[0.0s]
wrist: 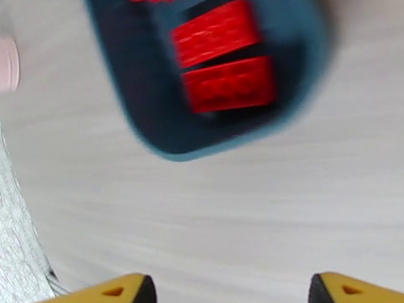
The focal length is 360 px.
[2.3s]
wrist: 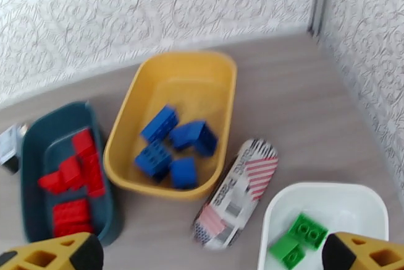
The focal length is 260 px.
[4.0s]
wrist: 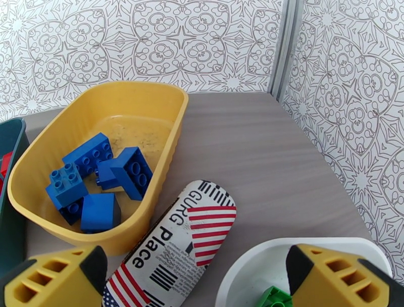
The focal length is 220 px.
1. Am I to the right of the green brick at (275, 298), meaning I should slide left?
no
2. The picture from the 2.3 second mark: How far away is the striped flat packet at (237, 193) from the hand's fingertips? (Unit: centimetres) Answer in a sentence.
From the fingertips, the distance to the striped flat packet at (237, 193) comes to 23.8 cm.
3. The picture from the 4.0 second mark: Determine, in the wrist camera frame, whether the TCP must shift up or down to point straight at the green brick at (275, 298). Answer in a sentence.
To face the green brick at (275, 298) head-on, the arm should shift in its camera frame down.
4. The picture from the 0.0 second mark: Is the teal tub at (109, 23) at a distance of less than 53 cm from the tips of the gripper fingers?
yes
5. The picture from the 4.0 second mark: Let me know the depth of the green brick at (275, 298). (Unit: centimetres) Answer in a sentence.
Along the camera's viewing axis, the green brick at (275, 298) is 14.0 cm out.
